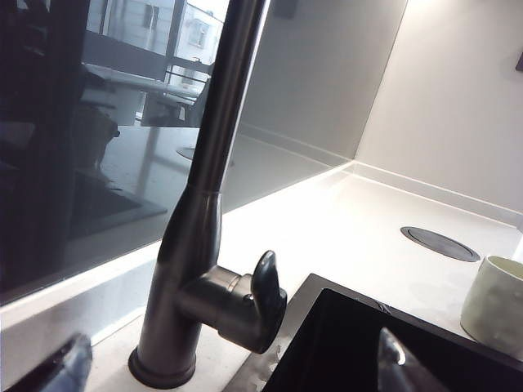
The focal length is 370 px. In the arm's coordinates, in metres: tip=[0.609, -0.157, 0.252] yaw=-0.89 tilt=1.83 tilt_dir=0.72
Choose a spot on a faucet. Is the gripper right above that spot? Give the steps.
Faucet: at (208, 197)
Spot straight below the gripper: below the image
Error right in the image ~ -0.030 m
Error up in the image ~ 0.148 m
Image right, in the arm's axes = (cos(yaw), sin(yaw)) = (cos(-0.89), sin(-0.89)) = (0.629, -0.777)
Image up, in the arm's axes = (-sin(yaw), cos(yaw)) = (0.777, 0.629)
Move = error right * image right + error up * image up = -0.030 * (0.629, -0.777) + 0.148 * (0.777, 0.629) = (0.096, 0.116) m
New position = tip + move = (0.609, -0.157) + (0.096, 0.116) = (0.705, -0.041) m
Distance to move = sqrt(0.096**2 + 0.116**2) = 0.151 m
Lined up (within 0.02 m)? 0.151 >= 0.02, so no
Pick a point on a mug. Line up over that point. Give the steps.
Mug: at (498, 306)
Spot straight below the gripper: below the image
Error right in the image ~ 0.298 m
Error up in the image ~ 0.303 m
Image right, in the arm's axes = (cos(yaw), sin(yaw)) = (cos(-0.89), sin(-0.89)) = (0.629, -0.777)
Image up, in the arm's axes = (-sin(yaw), cos(yaw)) = (0.777, 0.629)
Move = error right * image right + error up * image up = 0.298 * (0.629, -0.777) + 0.303 * (0.777, 0.629) = (0.423, -0.041) m
New position = tip + move = (0.609, -0.157) + (0.423, -0.041) = (1.032, -0.198) m
Distance to move = sqrt(0.423**2 + (-0.041)**2) = 0.425 m
Lined up before moving (within 0.02 m)? 0.425 >= 0.02, so no
